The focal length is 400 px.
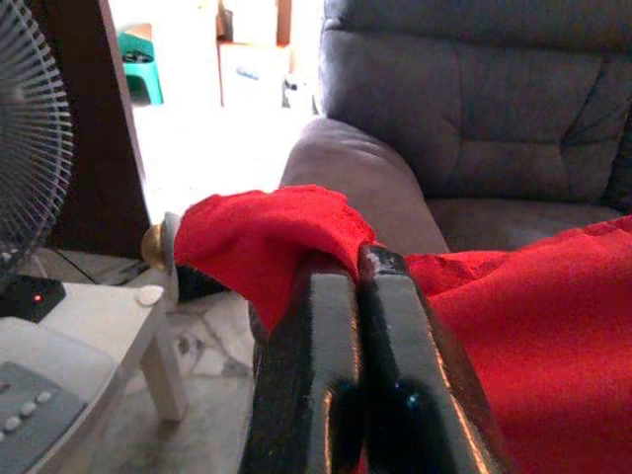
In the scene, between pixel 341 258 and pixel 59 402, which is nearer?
pixel 341 258

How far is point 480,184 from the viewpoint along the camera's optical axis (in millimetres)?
864

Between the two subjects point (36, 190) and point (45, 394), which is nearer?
point (36, 190)

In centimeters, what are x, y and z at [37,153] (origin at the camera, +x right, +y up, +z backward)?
(-26.0, 7.8, -36.5)

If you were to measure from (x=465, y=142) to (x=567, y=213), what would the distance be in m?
0.260

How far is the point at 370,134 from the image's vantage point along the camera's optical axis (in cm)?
83.8

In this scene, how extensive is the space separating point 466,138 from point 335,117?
0.930 ft

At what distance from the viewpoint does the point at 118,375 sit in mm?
558

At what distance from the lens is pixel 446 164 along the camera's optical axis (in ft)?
2.781

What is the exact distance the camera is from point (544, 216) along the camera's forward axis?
0.804 m

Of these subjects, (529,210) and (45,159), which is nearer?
(45,159)

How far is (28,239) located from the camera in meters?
0.382

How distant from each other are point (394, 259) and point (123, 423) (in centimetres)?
99.9

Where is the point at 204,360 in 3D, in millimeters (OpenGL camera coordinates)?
(-288, -314, -1011)

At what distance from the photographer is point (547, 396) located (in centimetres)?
8.5

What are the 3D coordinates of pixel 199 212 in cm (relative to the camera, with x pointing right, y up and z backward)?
(-3.4, 0.7, -11.5)

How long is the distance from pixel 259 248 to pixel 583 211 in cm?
96.1

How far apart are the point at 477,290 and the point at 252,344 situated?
101.8cm

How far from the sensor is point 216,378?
0.971 m

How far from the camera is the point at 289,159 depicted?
74.7 centimetres

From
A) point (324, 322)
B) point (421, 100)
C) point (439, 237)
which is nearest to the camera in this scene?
point (324, 322)

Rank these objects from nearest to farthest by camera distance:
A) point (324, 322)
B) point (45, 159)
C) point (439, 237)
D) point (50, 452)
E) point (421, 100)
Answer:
point (324, 322) → point (45, 159) → point (50, 452) → point (439, 237) → point (421, 100)

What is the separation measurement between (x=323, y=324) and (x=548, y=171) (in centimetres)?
96.0
